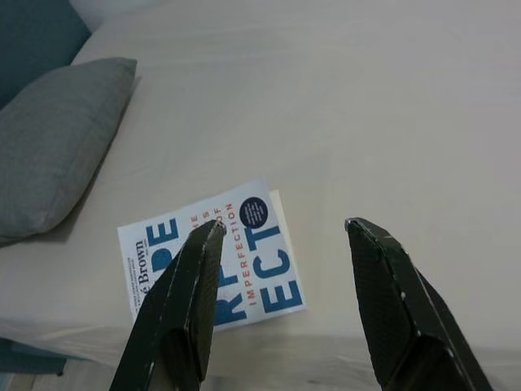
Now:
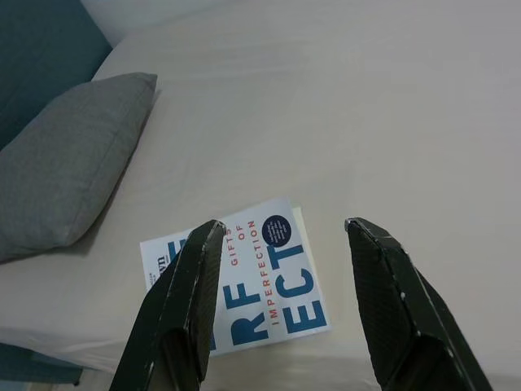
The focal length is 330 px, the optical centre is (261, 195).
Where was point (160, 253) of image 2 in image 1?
[138, 238]
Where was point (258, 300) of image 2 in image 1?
[236, 281]
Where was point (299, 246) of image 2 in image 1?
[276, 227]
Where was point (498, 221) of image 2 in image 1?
[470, 201]
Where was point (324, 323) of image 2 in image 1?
[300, 303]
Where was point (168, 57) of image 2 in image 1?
[148, 42]
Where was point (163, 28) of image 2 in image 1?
[143, 13]
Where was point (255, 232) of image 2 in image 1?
[232, 214]
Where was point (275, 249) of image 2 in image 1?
[252, 231]
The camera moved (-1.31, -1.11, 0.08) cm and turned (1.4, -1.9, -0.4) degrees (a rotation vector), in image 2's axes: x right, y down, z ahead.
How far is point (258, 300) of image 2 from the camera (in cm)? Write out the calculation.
In image 1: (236, 281)
Lens distortion: small
With the camera's turn undone = (236, 281) rotated by (-1.4, 1.9, 0.4) degrees = (246, 289)
Disparity in x = 246 − 258 = -12 px
Pixels from centre = 246 − 261 = -15 px
Depth = (focal length × move right − pixels from centre × move ahead) ÷ disparity = (330 × (-1.31) − (-15) × 0.08) ÷ (-12) = (-432.3 − (-1.2)) ÷ (-12) = -431.1 ÷ (-12) = 35.9 cm
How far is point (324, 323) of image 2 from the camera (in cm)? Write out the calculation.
In image 1: (300, 303)
Lens distortion: small
With the camera's turn undone = (300, 303) rotated by (-1.4, 1.9, 0.4) degrees = (311, 313)
Disparity in x = 311 − 324 = -13 px
Pixels from centre = 311 − 261 = 50 px
Depth = (focal length × move right − pixels from centre × move ahead) ÷ disparity = (330 × (-1.31) − 50 × 0.08) ÷ (-13) = (-432.3 − 4) ÷ (-13) = -436.3 ÷ (-13) = 33.6 cm
